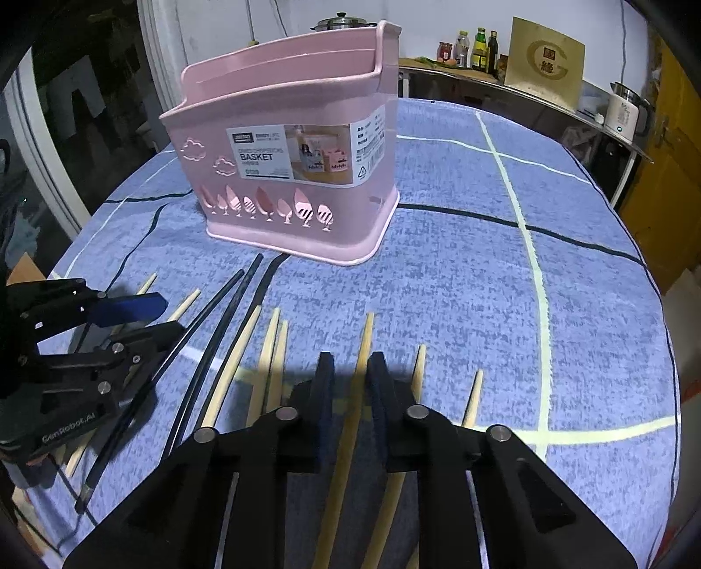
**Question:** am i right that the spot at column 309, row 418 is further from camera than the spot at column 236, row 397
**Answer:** No

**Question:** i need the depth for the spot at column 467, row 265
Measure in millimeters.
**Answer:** About 157mm.

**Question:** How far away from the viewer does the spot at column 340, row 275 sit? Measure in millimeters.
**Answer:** I'd estimate 160mm.

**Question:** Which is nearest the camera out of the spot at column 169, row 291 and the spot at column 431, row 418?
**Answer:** That's the spot at column 431, row 418.

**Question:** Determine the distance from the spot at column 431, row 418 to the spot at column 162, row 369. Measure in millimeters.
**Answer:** approx 149mm

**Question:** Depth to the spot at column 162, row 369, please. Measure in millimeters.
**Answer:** Roughly 130mm from the viewpoint.

